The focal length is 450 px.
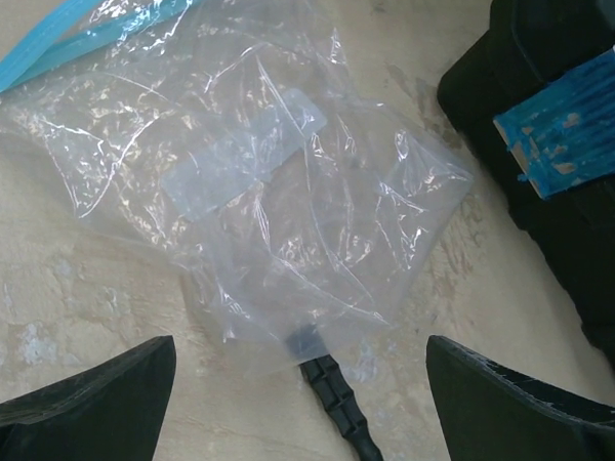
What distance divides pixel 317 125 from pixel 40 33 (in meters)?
0.185

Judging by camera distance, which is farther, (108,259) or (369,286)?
(369,286)

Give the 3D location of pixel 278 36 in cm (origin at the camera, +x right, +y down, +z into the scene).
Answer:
(-2.3, -15.1, 34.4)

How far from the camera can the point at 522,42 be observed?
27.3 centimetres

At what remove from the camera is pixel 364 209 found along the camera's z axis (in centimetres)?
33.5

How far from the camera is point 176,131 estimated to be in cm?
30.1

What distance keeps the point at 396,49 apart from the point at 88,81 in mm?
245

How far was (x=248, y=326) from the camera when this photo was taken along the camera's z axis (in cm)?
28.5

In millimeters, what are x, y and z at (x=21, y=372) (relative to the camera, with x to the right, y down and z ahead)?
(-158, 78, 242)

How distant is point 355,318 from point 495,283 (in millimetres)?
132

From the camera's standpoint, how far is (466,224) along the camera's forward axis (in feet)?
1.199

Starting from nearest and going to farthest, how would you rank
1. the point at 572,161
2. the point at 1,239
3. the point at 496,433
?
the point at 496,433 < the point at 1,239 < the point at 572,161

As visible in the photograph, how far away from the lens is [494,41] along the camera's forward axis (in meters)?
0.290

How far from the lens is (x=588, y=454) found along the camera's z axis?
6.3 cm

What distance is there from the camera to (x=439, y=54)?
39.8 cm

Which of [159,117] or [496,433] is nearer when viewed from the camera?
[496,433]

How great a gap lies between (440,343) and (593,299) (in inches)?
11.64

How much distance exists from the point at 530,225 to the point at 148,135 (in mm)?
305

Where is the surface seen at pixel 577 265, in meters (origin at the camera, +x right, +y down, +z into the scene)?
(0.217, 0.028, 0.355)

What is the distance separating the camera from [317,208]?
0.322 metres

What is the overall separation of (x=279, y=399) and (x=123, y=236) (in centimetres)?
14.2

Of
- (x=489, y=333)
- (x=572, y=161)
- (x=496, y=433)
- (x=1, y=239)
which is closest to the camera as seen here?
(x=496, y=433)

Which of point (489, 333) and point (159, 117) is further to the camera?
point (489, 333)
